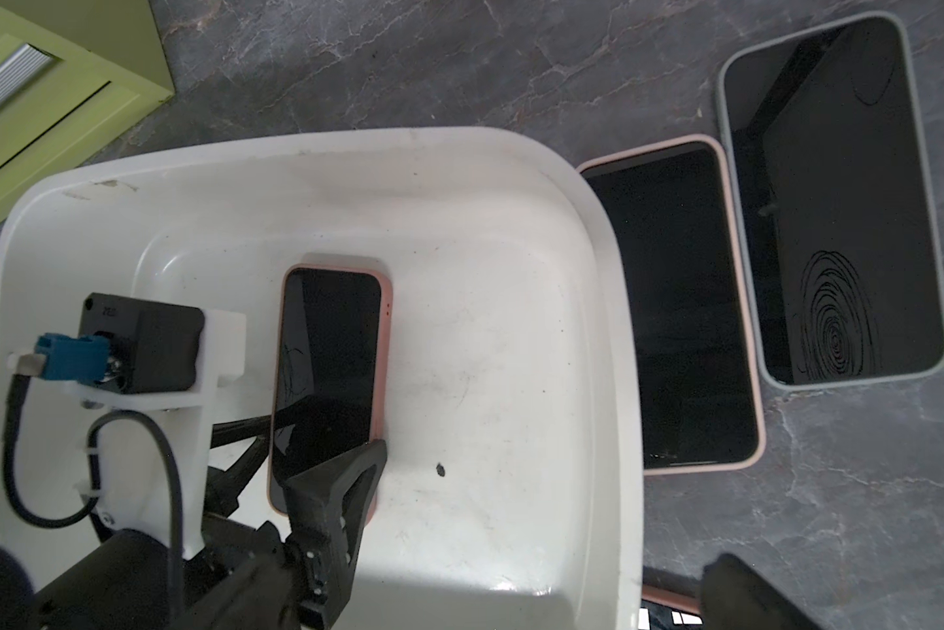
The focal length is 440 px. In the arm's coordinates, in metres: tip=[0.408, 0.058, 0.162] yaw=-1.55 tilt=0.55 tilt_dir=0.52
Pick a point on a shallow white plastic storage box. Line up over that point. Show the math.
Shallow white plastic storage box: pixel (616, 343)
Where the gripper would land: (573, 431)
Gap right in the picture ≈ 0.023 m
Gap up in the picture ≈ 0.046 m
Picture right, in the arm's axes = (cos(yaw), sin(yaw)) = (cos(-1.55), sin(-1.55)) = (0.021, -1.000)
Picture up, in the arm's axes = (-sin(yaw), cos(yaw)) = (1.000, 0.021)
Move = gap right × picture right + gap up × picture up = 0.023 × (0.021, -1.000) + 0.046 × (1.000, 0.021) = (0.046, -0.022) m
Target = tip + move = (0.408, 0.058) + (0.046, -0.022) = (0.454, 0.036) m
Length of the move = √(0.046² + (-0.022)²) = 0.051 m
Lined up before moving (within 0.02 m)? 0.051 ≥ 0.02, so no
